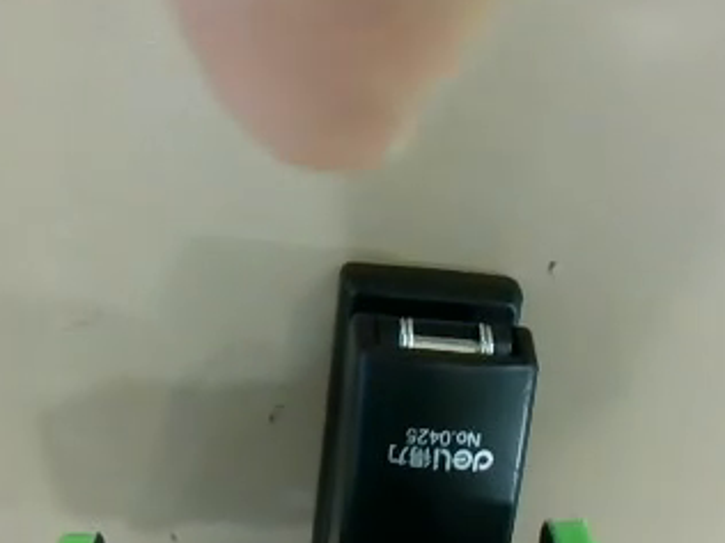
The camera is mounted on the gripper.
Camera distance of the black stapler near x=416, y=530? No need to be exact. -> About 12 cm.
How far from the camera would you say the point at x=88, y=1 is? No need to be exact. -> About 13 cm.
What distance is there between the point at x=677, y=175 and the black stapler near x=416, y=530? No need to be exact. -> About 8 cm.
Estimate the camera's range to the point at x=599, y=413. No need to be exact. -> About 16 cm.
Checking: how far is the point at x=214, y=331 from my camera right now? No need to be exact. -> About 15 cm.
